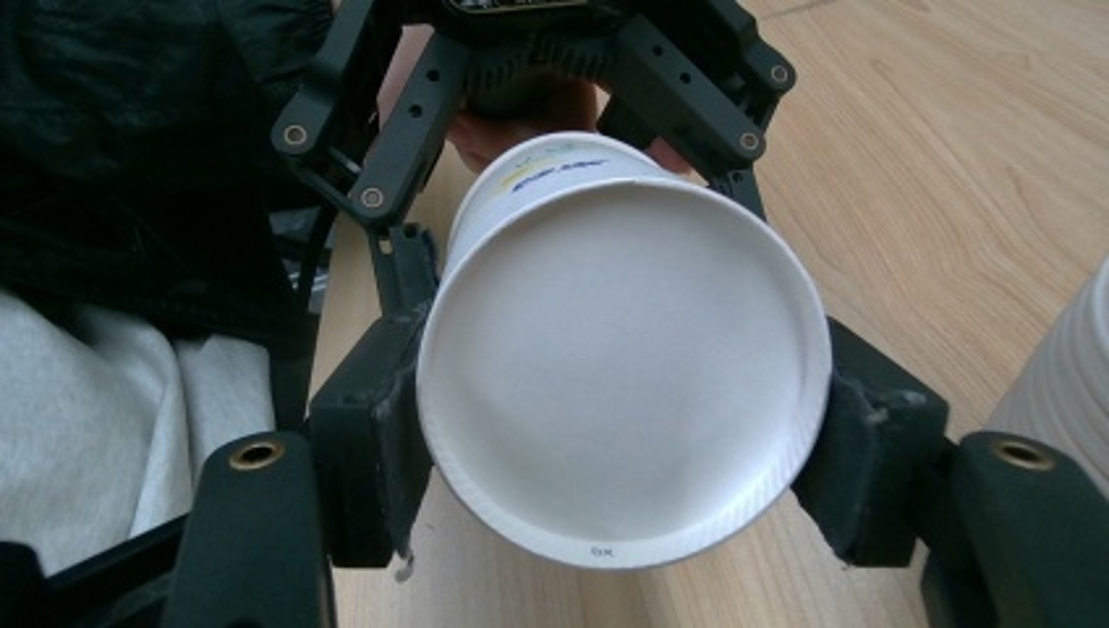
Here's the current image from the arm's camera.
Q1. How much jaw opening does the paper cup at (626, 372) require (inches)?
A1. 2.1 inches

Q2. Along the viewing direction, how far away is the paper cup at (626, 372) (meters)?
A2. 0.075 meters

